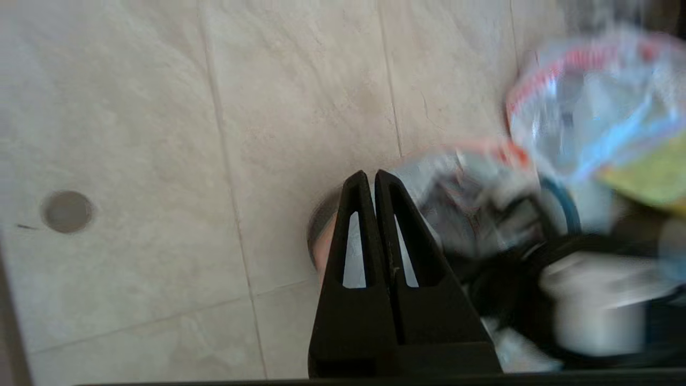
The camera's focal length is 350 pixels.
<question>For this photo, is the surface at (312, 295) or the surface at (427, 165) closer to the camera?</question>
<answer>the surface at (427, 165)</answer>
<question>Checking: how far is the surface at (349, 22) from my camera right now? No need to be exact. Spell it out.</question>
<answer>twenty-four inches</answer>
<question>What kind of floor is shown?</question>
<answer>Beige tiled floor</answer>
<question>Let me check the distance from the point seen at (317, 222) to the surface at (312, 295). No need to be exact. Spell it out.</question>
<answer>five inches</answer>
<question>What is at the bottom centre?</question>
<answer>It is a black gripper with two tapered fingers that have cut-out openings.</answer>
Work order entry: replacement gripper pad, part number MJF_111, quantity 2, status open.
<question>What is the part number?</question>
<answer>The part number is MJF_111.</answer>
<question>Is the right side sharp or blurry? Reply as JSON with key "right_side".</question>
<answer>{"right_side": "blurry"}</answer>
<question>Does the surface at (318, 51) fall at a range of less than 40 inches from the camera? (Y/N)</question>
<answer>Y</answer>
